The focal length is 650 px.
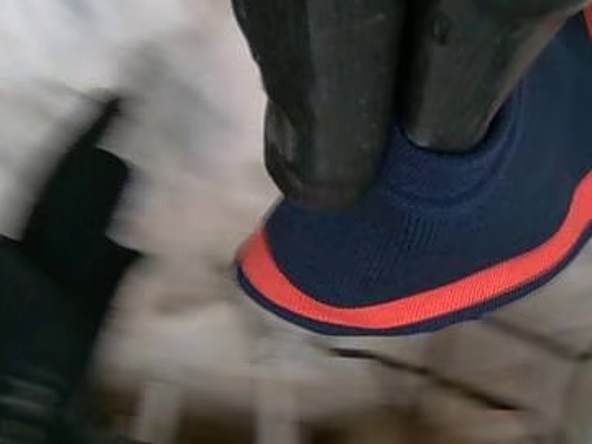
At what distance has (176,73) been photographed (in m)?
1.019

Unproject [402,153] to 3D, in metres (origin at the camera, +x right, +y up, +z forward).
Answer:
(0.014, 0.009, 0.085)

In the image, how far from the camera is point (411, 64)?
6.8 centimetres

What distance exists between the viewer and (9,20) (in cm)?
98.1

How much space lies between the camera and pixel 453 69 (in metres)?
0.066

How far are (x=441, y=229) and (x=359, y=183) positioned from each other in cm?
1.6

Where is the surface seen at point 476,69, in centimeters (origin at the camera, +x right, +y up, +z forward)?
(1.8, 1.5, 6.5)

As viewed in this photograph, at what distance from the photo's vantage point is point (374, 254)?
10.2 centimetres

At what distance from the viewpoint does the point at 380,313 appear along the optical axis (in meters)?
0.125

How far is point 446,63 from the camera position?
65mm

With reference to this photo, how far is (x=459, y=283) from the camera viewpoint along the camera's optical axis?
0.376ft

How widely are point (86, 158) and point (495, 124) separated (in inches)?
32.49

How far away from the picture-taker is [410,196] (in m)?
0.092

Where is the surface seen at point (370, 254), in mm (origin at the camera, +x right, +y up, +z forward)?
(12, -5, 103)

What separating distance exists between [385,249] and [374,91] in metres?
0.036
